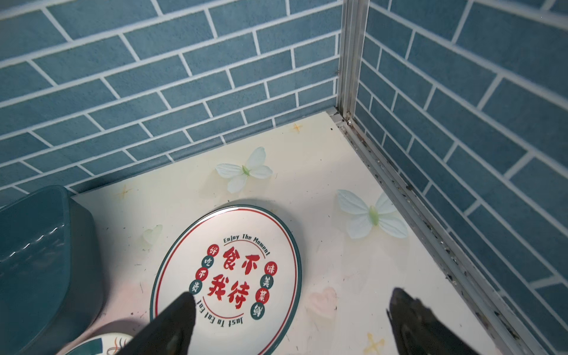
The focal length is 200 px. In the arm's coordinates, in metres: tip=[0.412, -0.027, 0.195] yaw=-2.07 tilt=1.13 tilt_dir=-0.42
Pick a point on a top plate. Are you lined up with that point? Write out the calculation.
Top plate: pixel (231, 260)
Going straight down, the gripper lands at: (311, 329)
Gap right in the image ~ -0.113 m
Gap up in the image ~ 0.082 m
Image right, in the arm's axes = (cos(yaw), sin(yaw)) = (cos(-2.07), sin(-2.07)) = (-0.479, -0.878)
Image up, in the arm's axes = (-sin(yaw), cos(yaw)) = (0.878, -0.479)
Move = gap right * image right + gap up * image up = -0.113 * (-0.479, -0.878) + 0.082 * (0.878, -0.479) = (0.126, 0.060) m
Goal = tip + move = (0.412, -0.027) + (0.126, 0.060) = (0.538, 0.033) m
Length of the move = sqrt(0.126**2 + 0.060**2) = 0.140 m
Lined up (within 0.02 m)? 0.140 >= 0.02, so no
